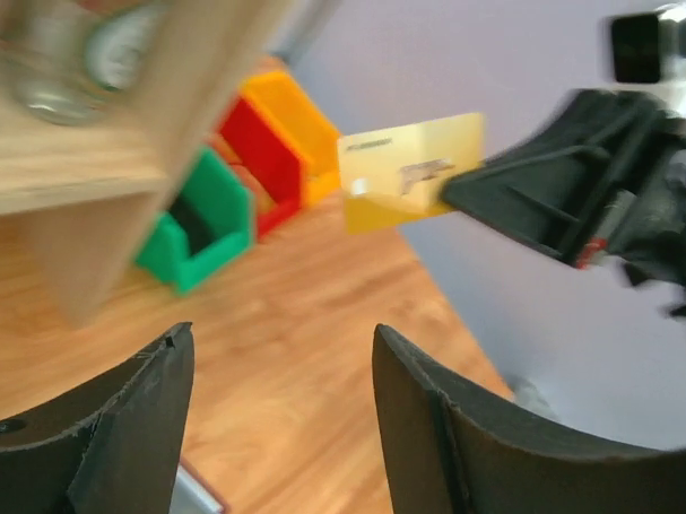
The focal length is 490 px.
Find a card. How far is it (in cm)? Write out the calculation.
Location: (399, 160)
Edge pixels: (343, 186), (481, 161)
Span in the image = sqrt((481 - 343)^2 + (186 - 161)^2) = 140 px
Physical span ≈ 7.9 cm
Depth = focal length * physical span / span in the image = 490 * 7.9 / 140 = 27.6 cm
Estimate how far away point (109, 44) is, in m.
0.217
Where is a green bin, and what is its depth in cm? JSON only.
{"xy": [202, 234], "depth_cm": 54.9}
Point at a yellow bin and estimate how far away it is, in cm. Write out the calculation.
Location: (272, 93)
Edge pixels: (267, 72), (334, 190)
Span in the image = sqrt((334 - 267)^2 + (190 - 72)^2) = 136 px
Physical span ≈ 18.7 cm
Depth = focal length * physical span / span in the image = 490 * 18.7 / 136 = 67.4 cm
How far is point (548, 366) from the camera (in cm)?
77.1
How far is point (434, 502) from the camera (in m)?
0.087
